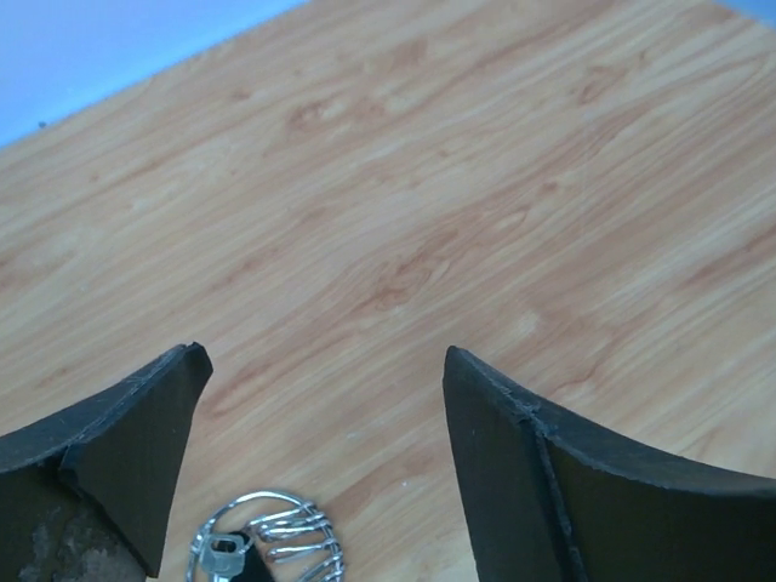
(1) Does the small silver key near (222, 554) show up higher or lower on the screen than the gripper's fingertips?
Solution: lower
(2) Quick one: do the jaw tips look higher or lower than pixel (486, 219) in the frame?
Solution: lower
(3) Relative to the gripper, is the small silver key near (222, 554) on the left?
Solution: yes
